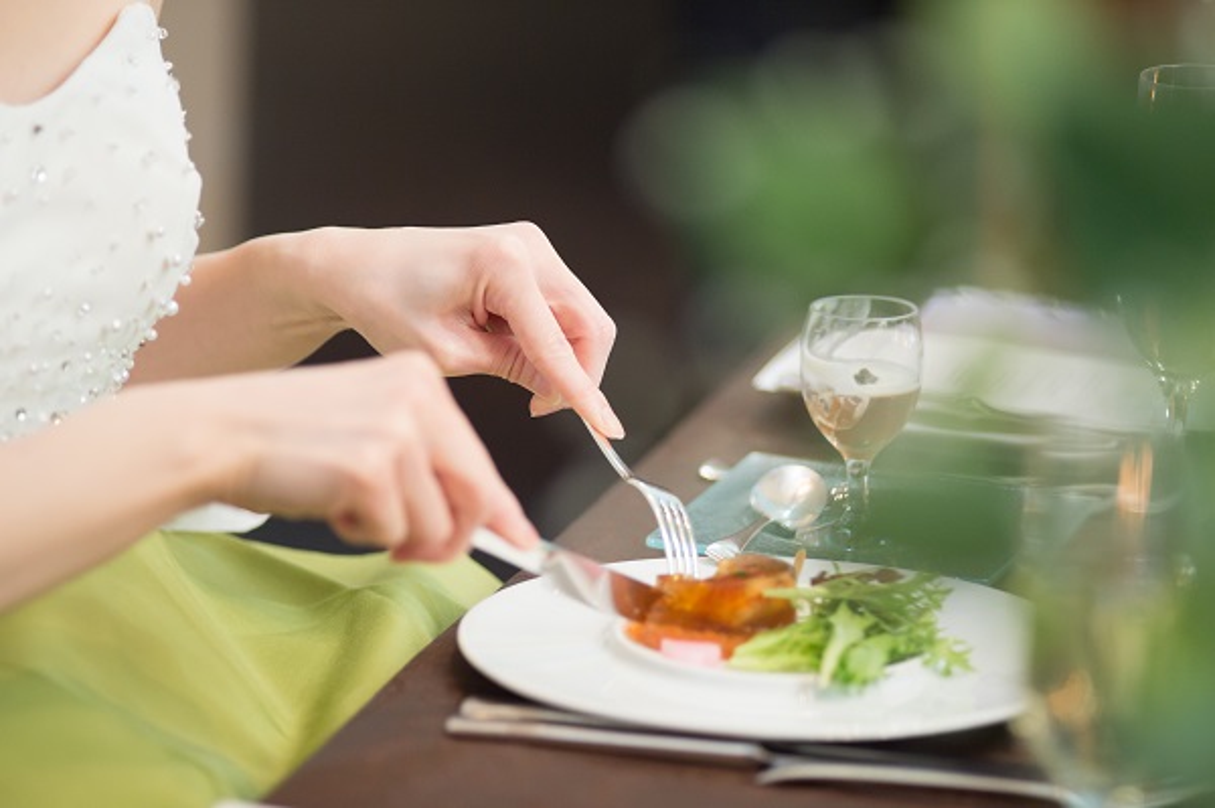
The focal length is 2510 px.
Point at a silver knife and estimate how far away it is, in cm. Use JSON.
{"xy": [574, 576], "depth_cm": 119.4}
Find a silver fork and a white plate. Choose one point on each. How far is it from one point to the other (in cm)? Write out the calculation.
Silver fork: pixel (663, 513), depth ≈ 133.6 cm
White plate: pixel (742, 701), depth ≈ 109.5 cm
Difference in the image plane ≈ 7.7 cm
Depth difference = 133.6 - 109.5 = 24.1 cm
Distance = √(difference in the image plane² + depth difference²) = √(7.7² + 24.1²) = 25.3 cm
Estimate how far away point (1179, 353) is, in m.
0.656
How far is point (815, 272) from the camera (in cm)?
63.3
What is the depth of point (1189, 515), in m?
0.659
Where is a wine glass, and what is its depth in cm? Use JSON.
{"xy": [859, 391], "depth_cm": 143.4}
